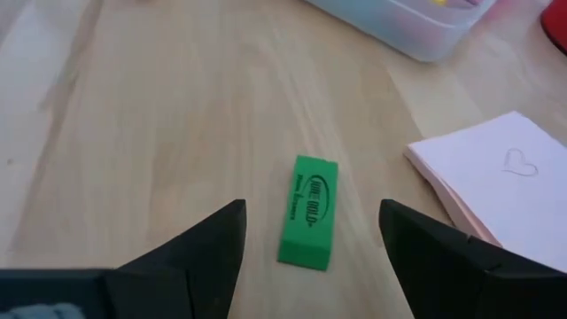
Q: How far off is the green eraser located at (306, 244) from the hand's fingertips?
A: roughly 0.6 inches
